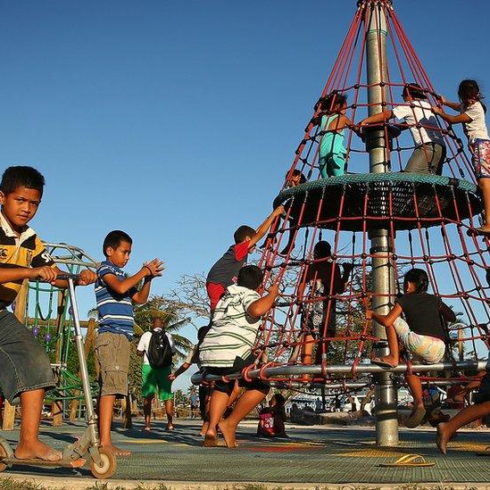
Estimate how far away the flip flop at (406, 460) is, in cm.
398.7
